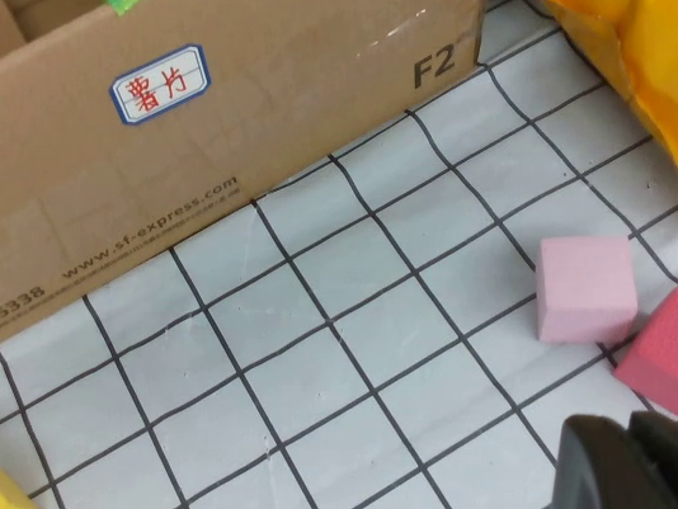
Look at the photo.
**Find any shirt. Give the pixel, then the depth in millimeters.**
I can't spot any shirt.

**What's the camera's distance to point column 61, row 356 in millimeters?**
About 376 millimetres.

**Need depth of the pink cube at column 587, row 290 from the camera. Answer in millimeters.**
About 332 millimetres.

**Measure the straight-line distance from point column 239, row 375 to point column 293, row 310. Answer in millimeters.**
About 42 millimetres.

